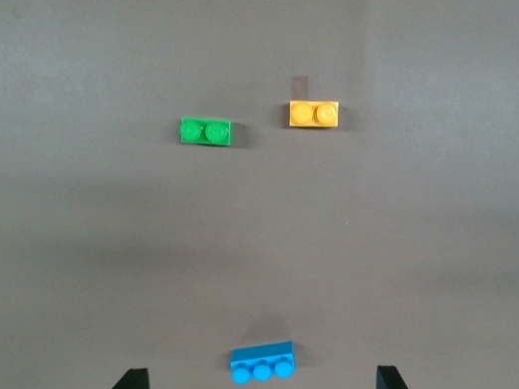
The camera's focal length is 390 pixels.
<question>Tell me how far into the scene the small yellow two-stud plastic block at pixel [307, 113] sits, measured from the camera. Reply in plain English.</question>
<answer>The camera is 18.8 in from the small yellow two-stud plastic block at pixel [307, 113].</answer>
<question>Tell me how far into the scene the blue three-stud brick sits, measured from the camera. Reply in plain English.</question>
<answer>The camera is 22.4 in from the blue three-stud brick.</answer>
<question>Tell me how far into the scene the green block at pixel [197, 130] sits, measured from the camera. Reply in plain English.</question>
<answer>The camera is 18.9 in from the green block at pixel [197, 130].</answer>
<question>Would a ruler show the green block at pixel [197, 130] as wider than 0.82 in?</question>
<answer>yes</answer>
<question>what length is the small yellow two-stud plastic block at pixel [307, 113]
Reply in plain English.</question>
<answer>2.4 in, roughly.</answer>
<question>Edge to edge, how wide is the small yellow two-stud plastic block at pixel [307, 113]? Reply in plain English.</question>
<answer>It's about 1.3 in across.</answer>
